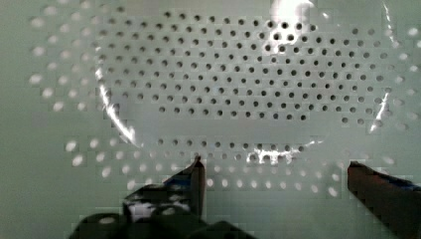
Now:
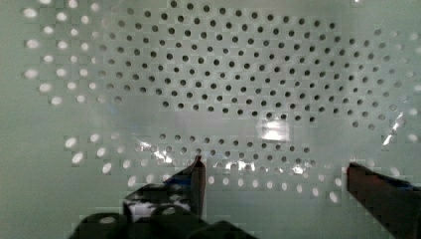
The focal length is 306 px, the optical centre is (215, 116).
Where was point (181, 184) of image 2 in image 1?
on the gripper
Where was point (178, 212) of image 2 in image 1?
on the gripper
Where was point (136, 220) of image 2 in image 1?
on the gripper
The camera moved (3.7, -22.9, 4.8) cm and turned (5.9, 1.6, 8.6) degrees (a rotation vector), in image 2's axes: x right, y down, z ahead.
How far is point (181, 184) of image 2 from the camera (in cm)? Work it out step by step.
Match in image 1: it moves with the camera, so can't triangulate
Depth by eye ~ 12.7 cm
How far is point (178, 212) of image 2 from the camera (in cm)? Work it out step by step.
Match in image 1: it moves with the camera, so can't triangulate
Depth by eye ~ 10.2 cm
